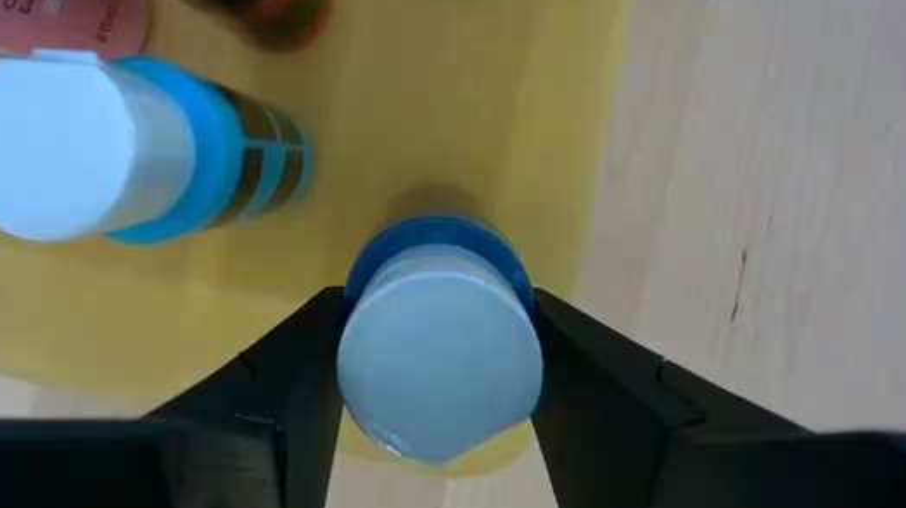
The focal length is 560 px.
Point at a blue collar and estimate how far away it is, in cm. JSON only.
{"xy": [438, 230], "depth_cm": 9.5}
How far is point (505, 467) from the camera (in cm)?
17.5
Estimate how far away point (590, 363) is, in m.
0.07
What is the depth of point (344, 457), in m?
0.18
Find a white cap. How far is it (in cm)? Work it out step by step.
Location: (441, 351)
Edge pixels: (344, 402), (520, 304)
Span in the image = √((520 − 344)² + (402 − 304)²) = 201 px
Real span ≈ 2.7 cm
Depth = focal length × real span ÷ span in the image = 560 × 2.7 ÷ 201 = 7.5 cm
